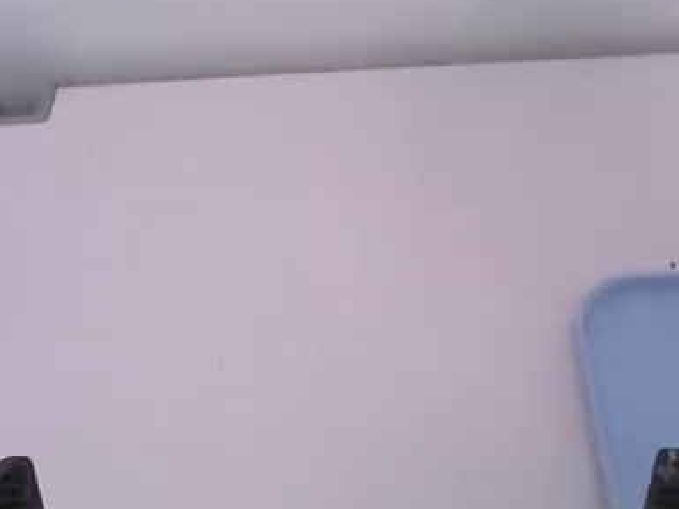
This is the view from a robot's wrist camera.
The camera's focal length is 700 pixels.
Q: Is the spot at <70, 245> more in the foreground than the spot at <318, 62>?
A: Yes.
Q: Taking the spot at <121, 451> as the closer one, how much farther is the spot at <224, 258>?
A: 0.055 metres behind.
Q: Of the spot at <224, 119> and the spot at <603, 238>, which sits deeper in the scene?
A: The spot at <224, 119> lies farther out.
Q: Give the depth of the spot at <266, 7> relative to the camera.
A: The camera is 0.456 metres from the spot at <266, 7>.
